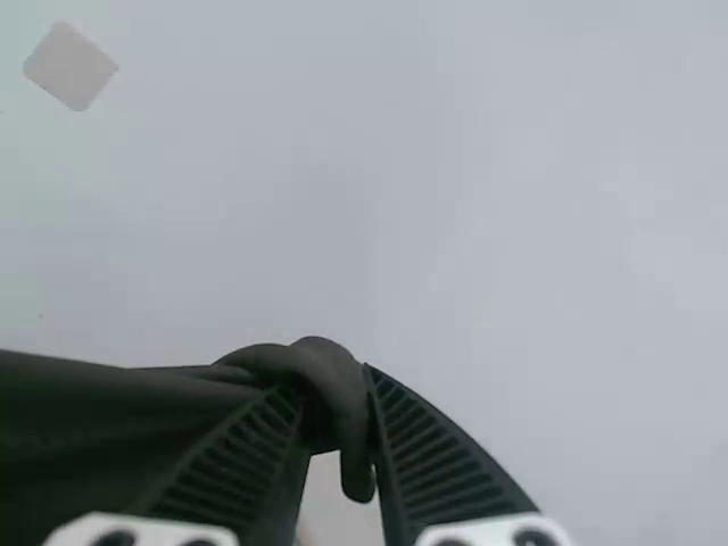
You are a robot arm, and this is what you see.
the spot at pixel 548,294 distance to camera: 486 millimetres
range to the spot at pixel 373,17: 494 millimetres
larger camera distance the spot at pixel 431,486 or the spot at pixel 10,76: the spot at pixel 10,76
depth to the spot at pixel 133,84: 534 millimetres
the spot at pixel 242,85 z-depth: 525 millimetres
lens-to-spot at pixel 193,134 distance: 538 millimetres
